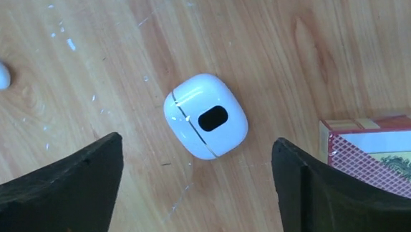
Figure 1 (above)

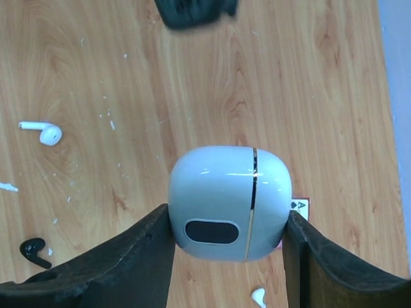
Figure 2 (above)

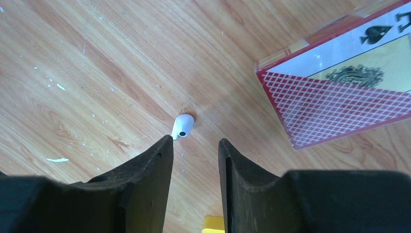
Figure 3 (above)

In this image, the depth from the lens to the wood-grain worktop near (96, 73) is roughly 17.6 cm.
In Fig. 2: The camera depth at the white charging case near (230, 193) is 11.2 cm.
